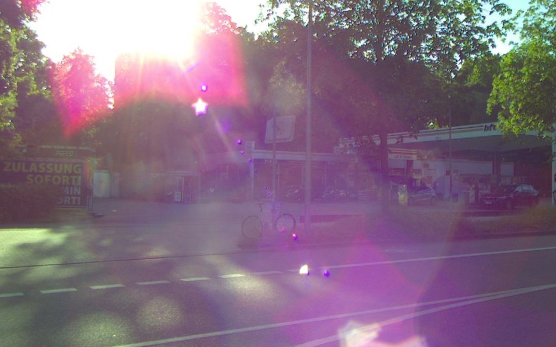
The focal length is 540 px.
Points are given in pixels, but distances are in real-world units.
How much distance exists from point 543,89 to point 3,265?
1997 cm

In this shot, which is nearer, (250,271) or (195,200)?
(250,271)

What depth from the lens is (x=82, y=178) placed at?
86.2 feet

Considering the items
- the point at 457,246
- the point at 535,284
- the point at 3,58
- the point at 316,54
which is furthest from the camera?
the point at 3,58

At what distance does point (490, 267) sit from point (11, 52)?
61.2 feet

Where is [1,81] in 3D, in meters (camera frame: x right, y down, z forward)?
(-10.25, -3.28, 19.90)

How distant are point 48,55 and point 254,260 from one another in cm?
7800

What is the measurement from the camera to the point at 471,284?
7.98 m

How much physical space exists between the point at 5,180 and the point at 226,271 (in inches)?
639

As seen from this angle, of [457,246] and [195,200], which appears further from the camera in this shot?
[195,200]

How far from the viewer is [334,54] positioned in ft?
55.2

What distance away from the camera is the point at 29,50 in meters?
77.5

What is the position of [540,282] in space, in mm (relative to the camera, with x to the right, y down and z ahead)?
(3867, 1551, 8172)

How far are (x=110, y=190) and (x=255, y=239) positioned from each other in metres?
41.6

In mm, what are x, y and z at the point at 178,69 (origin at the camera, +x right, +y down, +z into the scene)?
(-10977, -10961, 59467)

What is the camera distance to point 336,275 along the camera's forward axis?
8.60 metres

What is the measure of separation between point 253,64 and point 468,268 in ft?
176

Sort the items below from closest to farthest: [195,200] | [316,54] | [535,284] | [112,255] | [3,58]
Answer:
[535,284]
[112,255]
[316,54]
[3,58]
[195,200]

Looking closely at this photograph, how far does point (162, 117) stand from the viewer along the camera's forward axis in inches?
2177

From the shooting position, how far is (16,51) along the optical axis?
20.6 metres

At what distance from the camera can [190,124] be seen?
196 ft

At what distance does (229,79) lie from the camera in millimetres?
61204

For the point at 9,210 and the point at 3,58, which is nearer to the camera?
the point at 3,58
